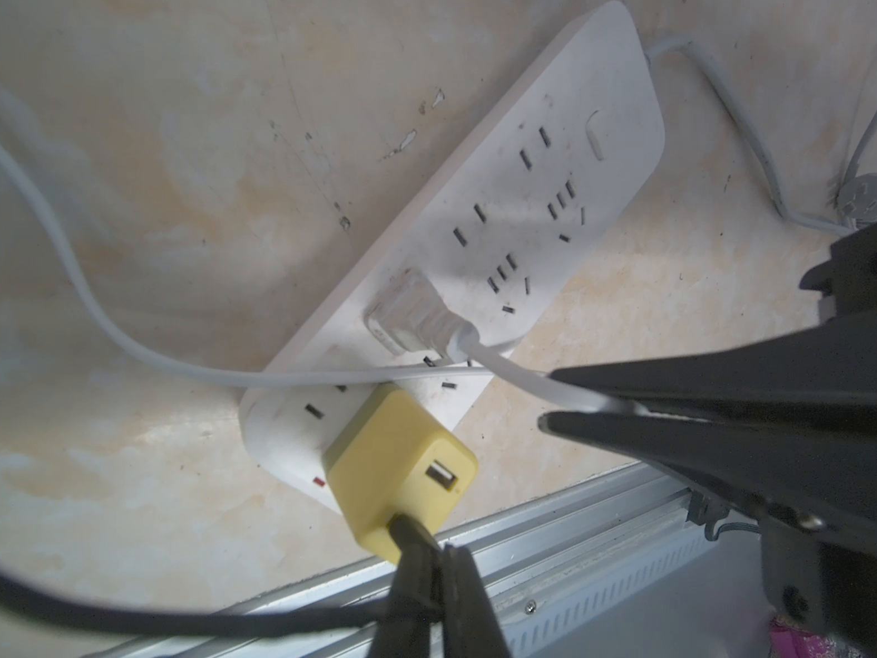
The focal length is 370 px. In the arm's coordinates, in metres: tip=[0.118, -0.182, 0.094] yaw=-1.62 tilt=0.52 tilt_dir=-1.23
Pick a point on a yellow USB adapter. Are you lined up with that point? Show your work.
Yellow USB adapter: at (398, 464)
Spot straight below the gripper: (372, 472)
Offset right in the image ≈ 0.007 m
Offset up in the image ≈ 0.003 m
Image right, in the arm's axes = (cos(yaw), sin(yaw)) = (cos(-1.62), sin(-1.62)) = (-0.049, -0.999)
Image up, in the arm's axes = (-sin(yaw), cos(yaw)) = (0.999, -0.049)
Move = offset right × image right + offset up × image up = 0.007 × (-0.049, -0.999) + 0.003 × (0.999, -0.049) = (0.003, -0.007) m
New position = tip + move = (0.118, -0.182) + (0.003, -0.007) = (0.121, -0.189) m
Distance to move = √(0.003² + (-0.007)²) = 0.008 m
Lined up (within 0.02 m)? 0.008 < 0.02, so yes
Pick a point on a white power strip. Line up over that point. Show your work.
White power strip: at (543, 180)
Spot straight below the gripper: (372, 472)
Offset right in the image ≈ 0.092 m
Offset up in the image ≈ 0.090 m
Image right, in the arm's axes = (cos(yaw), sin(yaw)) = (cos(-1.62), sin(-1.62)) = (-0.049, -0.999)
Image up, in the arm's axes = (-sin(yaw), cos(yaw)) = (0.999, -0.049)
Move = offset right × image right + offset up × image up = 0.092 × (-0.049, -0.999) + 0.090 × (0.999, -0.049) = (0.085, -0.096) m
New position = tip + move = (0.118, -0.182) + (0.085, -0.096) = (0.203, -0.278) m
Distance to move = √(0.085² + (-0.096)²) = 0.128 m
Lined up already (within 0.02 m)? 0.128 ≥ 0.02, so no
